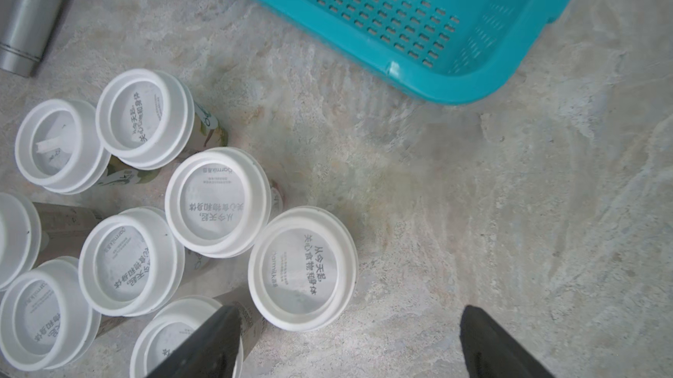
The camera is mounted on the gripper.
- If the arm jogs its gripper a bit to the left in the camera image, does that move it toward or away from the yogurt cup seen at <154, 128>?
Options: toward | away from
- toward
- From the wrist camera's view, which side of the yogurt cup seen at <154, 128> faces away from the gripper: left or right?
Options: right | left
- left
